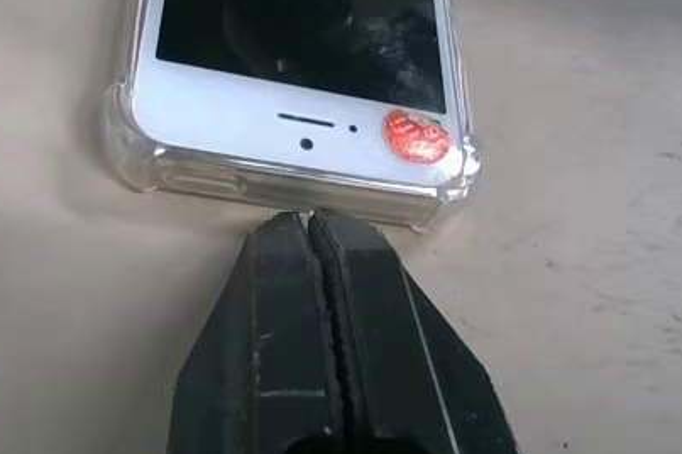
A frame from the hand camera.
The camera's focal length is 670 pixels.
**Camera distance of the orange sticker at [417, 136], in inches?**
4.3 inches

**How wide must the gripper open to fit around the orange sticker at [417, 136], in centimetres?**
1.1 centimetres

